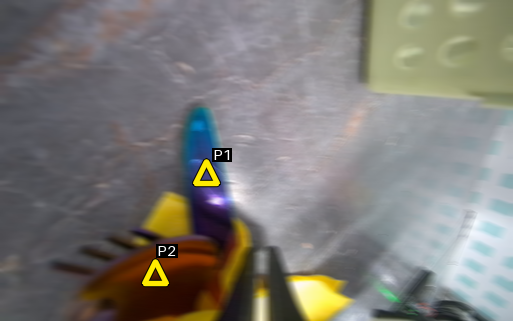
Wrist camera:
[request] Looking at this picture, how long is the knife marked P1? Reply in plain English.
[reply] I'd put the knife marked P1 at 0.052 meters.
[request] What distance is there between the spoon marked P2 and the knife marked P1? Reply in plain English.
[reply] That's roughly 0.041 meters.
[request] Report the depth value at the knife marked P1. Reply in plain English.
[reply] Maybe 0.070 meters.
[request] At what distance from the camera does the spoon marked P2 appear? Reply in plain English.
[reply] 0.069 meters from the camera.
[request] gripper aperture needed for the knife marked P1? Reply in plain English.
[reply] My estimate is 0.015 meters.
